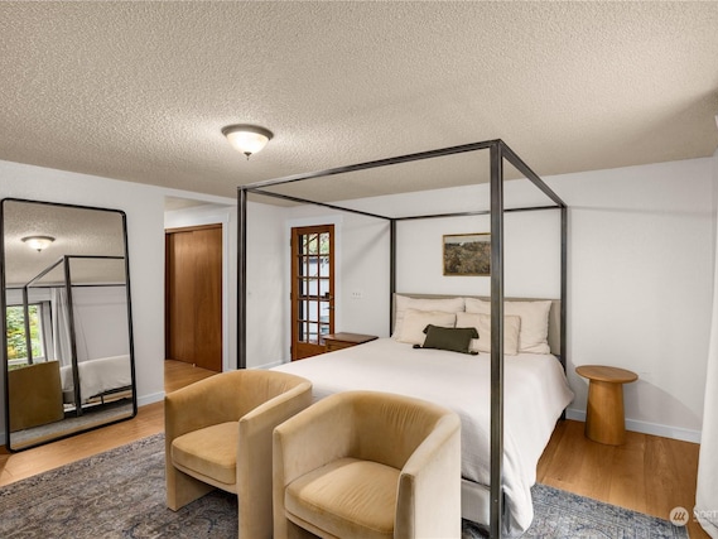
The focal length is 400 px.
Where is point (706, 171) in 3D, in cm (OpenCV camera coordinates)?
(276, -78, 315)

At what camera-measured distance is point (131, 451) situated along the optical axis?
3.07 meters

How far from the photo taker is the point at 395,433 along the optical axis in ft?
6.66

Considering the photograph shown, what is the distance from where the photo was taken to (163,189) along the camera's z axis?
4.28 m

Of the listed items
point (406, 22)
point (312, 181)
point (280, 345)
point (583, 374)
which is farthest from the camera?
point (280, 345)

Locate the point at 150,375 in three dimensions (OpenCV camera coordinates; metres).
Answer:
(-2.20, 1.12, 4.20)

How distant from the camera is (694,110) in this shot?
224cm

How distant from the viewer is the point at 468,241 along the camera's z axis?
4228mm

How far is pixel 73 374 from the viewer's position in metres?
3.52

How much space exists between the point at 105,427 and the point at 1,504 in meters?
1.23

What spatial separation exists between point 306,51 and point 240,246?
1510 mm

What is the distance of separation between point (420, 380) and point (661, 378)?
7.32ft

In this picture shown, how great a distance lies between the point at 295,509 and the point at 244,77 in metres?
1.99

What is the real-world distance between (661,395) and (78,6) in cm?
445

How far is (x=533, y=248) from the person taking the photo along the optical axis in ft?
12.7

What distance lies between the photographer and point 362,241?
502cm

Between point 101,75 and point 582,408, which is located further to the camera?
point 582,408

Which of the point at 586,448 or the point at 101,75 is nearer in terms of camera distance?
the point at 101,75

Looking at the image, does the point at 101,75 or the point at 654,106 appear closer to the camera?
the point at 101,75

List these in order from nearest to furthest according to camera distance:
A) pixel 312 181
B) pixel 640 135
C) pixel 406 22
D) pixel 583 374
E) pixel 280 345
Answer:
pixel 406 22 < pixel 640 135 < pixel 583 374 < pixel 312 181 < pixel 280 345

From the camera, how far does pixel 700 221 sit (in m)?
3.17

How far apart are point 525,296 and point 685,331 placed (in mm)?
1252

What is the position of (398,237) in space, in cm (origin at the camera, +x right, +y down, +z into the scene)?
(47, -38, 475)
